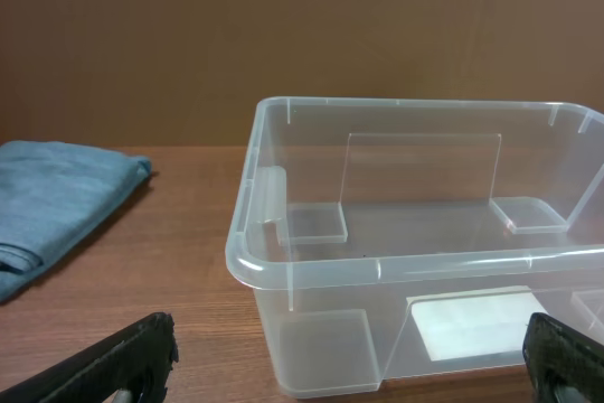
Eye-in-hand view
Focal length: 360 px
(1) Compared with the jaws, is the container at (442, 217) on the left or the right?
Solution: right
(2) In this wrist-cam shot, is the cloth at (64, 183) on the left or the right side of the fingers?
Solution: left
(3) If we only count the gripper's forward direction, how far is the container at (442, 217) from the fingertips (cm)?
Solution: around 32.6 cm
(4) depth from camera for the cloth at (64, 183)
Use cm.
Solution: around 38.6 cm
